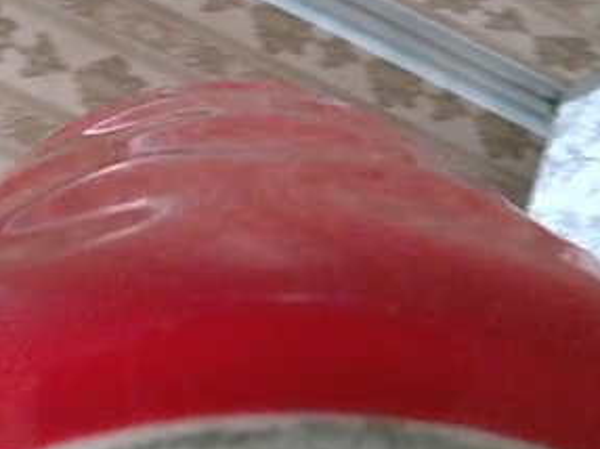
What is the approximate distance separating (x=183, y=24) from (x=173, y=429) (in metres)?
0.808

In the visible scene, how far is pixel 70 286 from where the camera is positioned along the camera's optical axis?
0.200 feet

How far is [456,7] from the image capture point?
2.748 ft

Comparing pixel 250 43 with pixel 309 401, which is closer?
pixel 309 401

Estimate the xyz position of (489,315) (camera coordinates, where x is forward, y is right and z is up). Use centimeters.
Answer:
(6.2, 1.4, -0.7)

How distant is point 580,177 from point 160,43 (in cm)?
42.1

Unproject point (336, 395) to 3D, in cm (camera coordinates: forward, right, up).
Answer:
(5.7, 0.2, -1.2)

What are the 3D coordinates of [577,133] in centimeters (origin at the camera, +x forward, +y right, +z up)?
(80.4, 26.3, 8.6)

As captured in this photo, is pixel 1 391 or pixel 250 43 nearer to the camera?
pixel 1 391

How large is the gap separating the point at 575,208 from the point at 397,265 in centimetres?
73.0

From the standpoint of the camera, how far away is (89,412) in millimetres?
55

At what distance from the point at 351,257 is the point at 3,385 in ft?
0.090

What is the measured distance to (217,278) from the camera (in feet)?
0.198

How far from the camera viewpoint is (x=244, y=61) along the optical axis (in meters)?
0.841

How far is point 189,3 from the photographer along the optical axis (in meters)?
0.831

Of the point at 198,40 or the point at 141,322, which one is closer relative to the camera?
the point at 141,322

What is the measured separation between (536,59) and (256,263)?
0.873m

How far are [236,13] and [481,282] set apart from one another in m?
0.815

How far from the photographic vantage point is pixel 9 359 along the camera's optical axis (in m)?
0.057

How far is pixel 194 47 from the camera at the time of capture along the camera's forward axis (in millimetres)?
827

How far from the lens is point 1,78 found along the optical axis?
76.3cm
